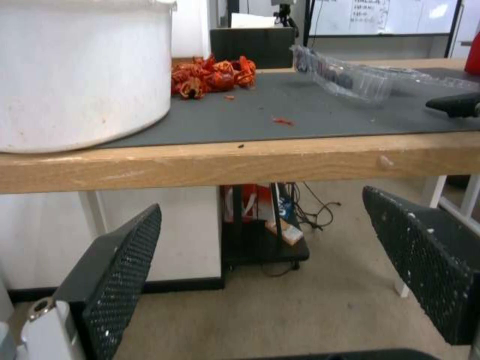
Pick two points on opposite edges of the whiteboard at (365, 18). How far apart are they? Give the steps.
Real size: about 148.2 cm
Edge pixels: (312, 18), (453, 18)
Size in pixels = 453 - 312 = 141 px
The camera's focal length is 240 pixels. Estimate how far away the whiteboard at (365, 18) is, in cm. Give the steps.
Distance = focal length * real size / size in pixels = 240 * 148.2 / 141 = 252.3 cm
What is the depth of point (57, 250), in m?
1.075
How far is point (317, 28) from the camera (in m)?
2.412
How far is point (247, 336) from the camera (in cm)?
97.1
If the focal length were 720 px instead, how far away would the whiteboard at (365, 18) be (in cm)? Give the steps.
Distance = focal length * real size / size in pixels = 720 * 148.2 / 141 = 756.8 cm
